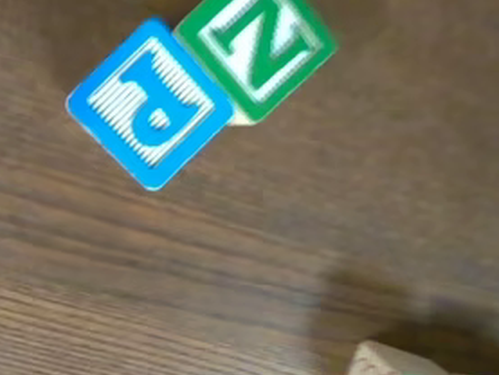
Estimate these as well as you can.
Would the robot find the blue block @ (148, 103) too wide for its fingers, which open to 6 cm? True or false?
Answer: False.
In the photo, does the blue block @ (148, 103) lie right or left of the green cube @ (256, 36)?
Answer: Left.
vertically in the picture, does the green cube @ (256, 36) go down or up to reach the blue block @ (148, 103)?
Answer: Down.
